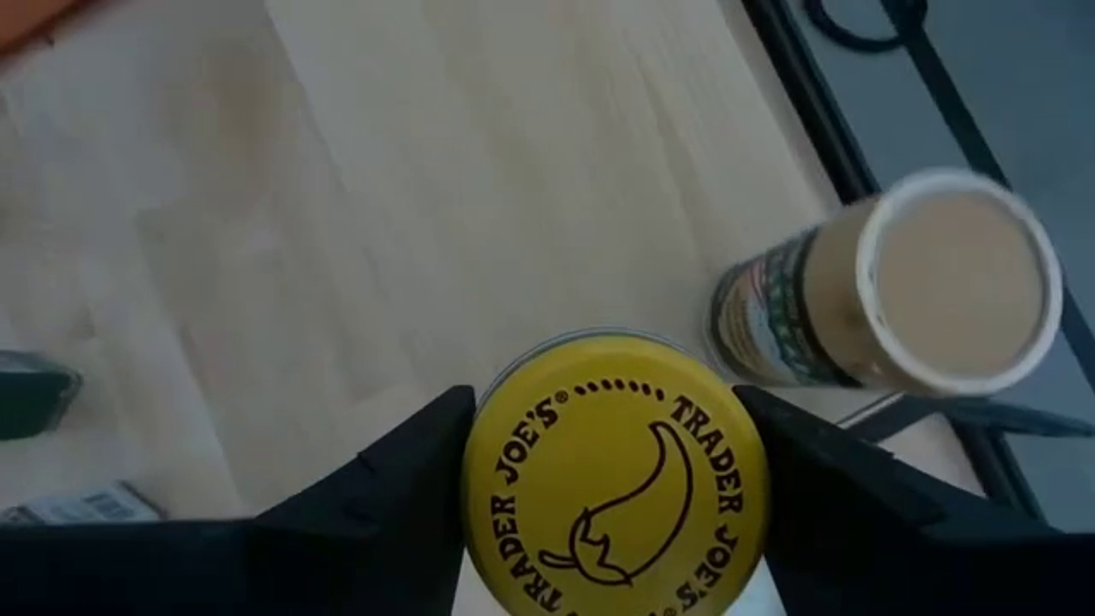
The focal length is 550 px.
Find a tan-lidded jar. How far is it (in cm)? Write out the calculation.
Location: (909, 293)
Edge pixels: (885, 192), (885, 390)
Apparent size = 390 - 192 = 198 px
Real size ≈ 5.2 cm
Distance = focal length · real size / apparent size = 550 · 5.2 / 198 = 14.4 cm
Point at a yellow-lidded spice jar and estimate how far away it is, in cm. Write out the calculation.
Location: (611, 474)
Edge pixels: (464, 473), (767, 473)
Apparent size = 767 - 464 = 303 px
Real size ≈ 4.4 cm
Distance = focal length · real size / apparent size = 550 · 4.4 / 303 = 8.0 cm
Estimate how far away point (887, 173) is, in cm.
128.1
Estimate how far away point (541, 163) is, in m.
0.250
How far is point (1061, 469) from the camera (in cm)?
40.5
